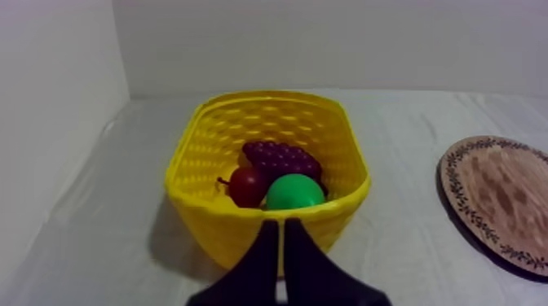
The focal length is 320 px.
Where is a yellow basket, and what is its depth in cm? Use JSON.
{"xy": [295, 118], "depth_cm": 42.3}
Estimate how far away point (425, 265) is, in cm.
29.6
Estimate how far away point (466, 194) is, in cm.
36.3
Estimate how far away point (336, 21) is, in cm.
59.1
